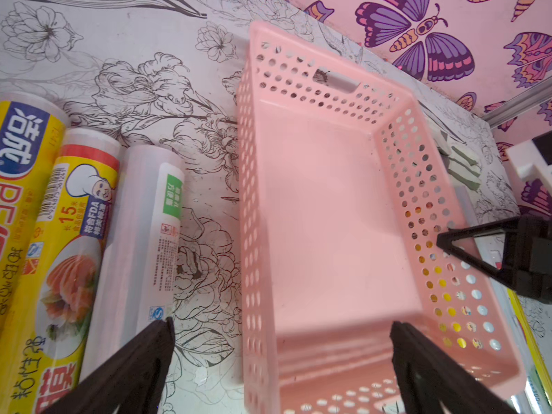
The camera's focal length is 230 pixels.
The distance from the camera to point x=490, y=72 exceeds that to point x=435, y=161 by 0.264 m.
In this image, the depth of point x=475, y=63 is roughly 0.527 m.
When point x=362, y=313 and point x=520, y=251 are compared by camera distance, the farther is point x=362, y=313.
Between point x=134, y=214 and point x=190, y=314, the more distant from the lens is point x=190, y=314.
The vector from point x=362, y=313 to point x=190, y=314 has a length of 0.182 m.
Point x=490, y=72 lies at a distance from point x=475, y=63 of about 0.060 m.
